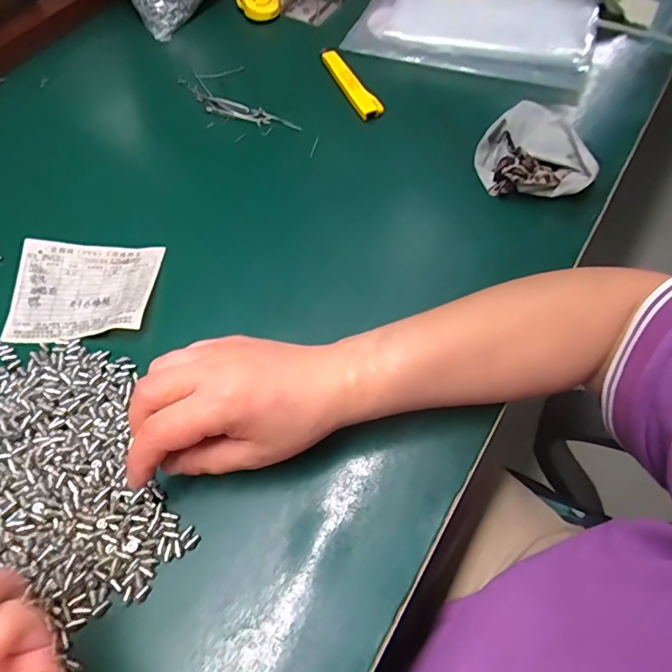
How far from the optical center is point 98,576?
28.0 centimetres

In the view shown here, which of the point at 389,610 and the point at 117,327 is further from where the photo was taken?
the point at 117,327

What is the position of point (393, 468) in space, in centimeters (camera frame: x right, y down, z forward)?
(3.7, 8.5, 31.5)

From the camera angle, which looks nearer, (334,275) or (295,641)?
(295,641)

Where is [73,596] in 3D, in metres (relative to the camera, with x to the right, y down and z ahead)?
(-0.147, 0.146, 0.276)

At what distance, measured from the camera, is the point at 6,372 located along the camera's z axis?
35.5 cm

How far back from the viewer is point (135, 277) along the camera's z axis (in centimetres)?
39.6

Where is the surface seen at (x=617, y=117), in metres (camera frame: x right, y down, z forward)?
(0.269, -0.209, 0.480)

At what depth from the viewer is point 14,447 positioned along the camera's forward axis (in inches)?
12.34

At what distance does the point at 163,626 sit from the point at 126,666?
2.6 centimetres

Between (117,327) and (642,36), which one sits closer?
(117,327)

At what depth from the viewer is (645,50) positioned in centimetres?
57.1

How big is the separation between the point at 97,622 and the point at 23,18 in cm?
66.7

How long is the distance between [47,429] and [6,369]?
7.2 cm

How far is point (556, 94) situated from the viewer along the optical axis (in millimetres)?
519

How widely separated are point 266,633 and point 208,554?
0.055 metres

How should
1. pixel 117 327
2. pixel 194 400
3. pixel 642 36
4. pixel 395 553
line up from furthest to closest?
pixel 642 36 > pixel 117 327 > pixel 395 553 > pixel 194 400

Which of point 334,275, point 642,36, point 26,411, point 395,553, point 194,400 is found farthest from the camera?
point 334,275

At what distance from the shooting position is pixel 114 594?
0.277 meters

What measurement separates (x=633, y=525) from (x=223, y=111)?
49.7 centimetres

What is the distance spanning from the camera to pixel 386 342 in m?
0.296

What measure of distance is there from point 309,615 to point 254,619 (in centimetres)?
3.1

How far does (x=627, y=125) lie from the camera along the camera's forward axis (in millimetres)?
480
